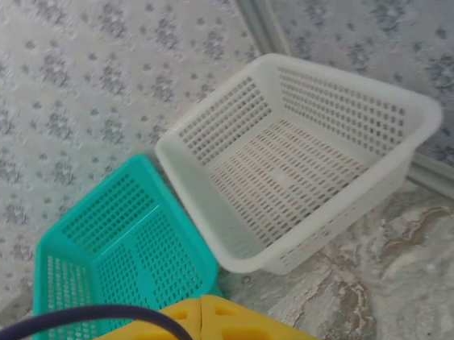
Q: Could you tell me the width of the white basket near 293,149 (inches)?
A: 10.4 inches
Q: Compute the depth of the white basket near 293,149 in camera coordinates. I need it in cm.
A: 50.9 centimetres
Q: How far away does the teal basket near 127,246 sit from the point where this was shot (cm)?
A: 59.3 centimetres
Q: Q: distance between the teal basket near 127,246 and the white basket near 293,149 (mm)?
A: 346 millimetres
